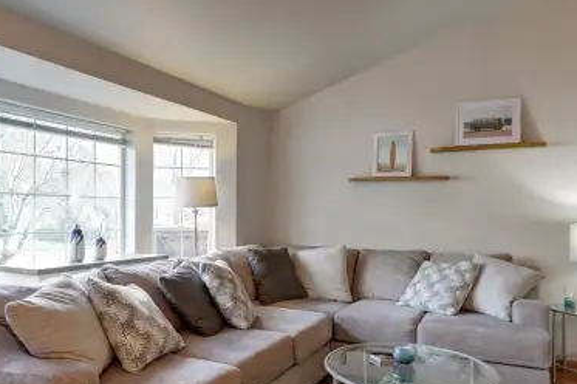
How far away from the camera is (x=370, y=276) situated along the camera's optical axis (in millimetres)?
3956

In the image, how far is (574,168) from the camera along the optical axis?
12.5 ft

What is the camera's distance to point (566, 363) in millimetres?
3723

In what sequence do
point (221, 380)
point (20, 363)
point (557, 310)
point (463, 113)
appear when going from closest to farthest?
1. point (20, 363)
2. point (221, 380)
3. point (557, 310)
4. point (463, 113)

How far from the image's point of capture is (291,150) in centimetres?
488

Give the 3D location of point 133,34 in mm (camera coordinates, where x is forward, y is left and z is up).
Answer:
(2941, 926, 926)

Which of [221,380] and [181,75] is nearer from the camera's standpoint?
[221,380]

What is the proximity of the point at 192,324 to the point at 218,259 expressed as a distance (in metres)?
0.85

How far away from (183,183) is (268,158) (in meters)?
1.27

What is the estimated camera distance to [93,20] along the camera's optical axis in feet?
8.80

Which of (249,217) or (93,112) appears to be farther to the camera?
(249,217)

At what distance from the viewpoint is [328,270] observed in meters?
3.96

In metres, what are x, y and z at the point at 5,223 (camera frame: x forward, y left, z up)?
(3.10, 1.85, -0.21)

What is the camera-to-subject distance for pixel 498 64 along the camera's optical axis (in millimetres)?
4081

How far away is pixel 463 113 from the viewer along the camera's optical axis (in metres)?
4.16

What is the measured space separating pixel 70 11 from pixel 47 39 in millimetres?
228

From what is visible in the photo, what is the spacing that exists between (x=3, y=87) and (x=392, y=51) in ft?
9.85

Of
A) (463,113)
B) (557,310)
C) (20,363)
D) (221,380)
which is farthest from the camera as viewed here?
(463,113)

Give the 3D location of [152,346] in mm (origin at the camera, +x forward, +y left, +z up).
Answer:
(2213, 639, -722)

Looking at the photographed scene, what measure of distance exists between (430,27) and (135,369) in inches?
133

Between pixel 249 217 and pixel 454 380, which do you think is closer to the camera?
pixel 454 380

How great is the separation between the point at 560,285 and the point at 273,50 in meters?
2.81

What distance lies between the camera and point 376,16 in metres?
3.56
